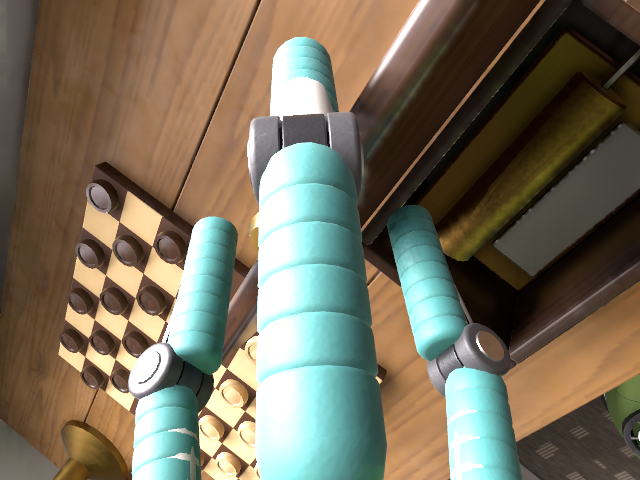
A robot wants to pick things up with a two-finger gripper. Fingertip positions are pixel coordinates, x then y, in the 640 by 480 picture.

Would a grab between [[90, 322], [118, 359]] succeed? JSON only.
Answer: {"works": true}

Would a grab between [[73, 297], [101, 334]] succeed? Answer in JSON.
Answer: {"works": false, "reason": "finger_hits_object"}

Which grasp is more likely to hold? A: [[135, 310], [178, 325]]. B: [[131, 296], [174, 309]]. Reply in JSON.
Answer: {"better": "B", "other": "slips"}

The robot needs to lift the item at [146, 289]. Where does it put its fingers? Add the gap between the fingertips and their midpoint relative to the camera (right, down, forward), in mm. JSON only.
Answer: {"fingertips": [[136, 278], [168, 322]], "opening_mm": 50, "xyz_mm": [-157, 57, 454]}

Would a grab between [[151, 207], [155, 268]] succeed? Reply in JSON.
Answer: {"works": false, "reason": "slips"}

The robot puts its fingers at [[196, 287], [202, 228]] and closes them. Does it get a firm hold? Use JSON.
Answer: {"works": false, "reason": "misses"}

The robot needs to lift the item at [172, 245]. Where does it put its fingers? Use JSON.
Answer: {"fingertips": [[154, 221], [187, 272]]}

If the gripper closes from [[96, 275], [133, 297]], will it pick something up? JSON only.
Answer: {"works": false, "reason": "slips"}

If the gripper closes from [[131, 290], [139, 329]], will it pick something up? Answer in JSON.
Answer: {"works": false, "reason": "misses"}

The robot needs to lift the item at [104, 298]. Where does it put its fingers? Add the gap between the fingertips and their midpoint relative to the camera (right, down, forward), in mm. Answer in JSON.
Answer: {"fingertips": [[100, 276], [131, 320]], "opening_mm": 53, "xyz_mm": [-203, 58, 482]}

